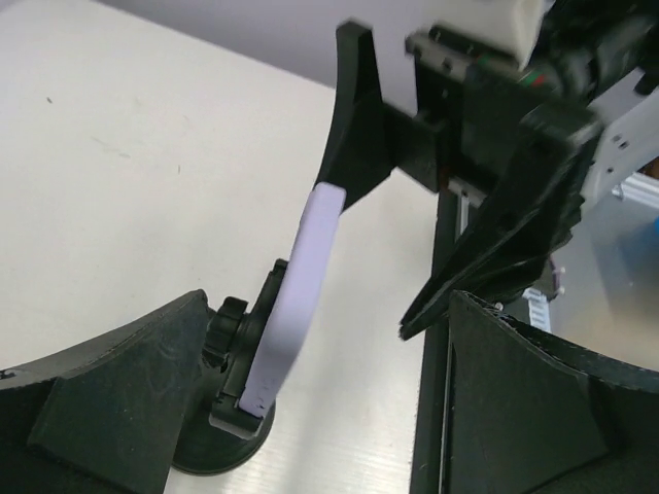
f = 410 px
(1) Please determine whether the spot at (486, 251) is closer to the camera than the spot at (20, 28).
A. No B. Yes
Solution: B
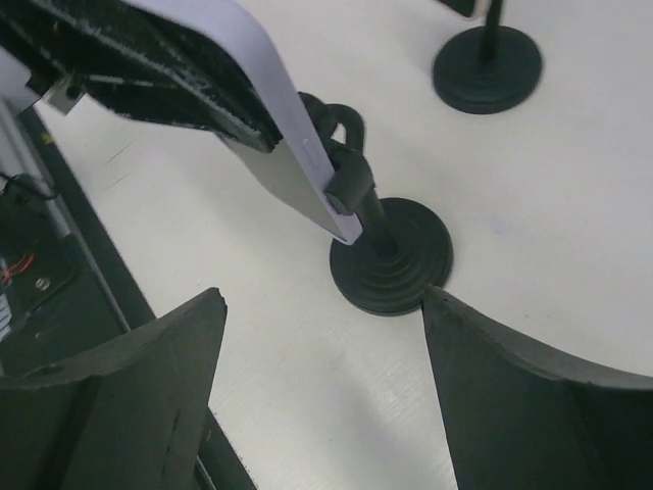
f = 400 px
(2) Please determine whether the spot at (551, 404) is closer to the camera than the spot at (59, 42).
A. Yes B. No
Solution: A
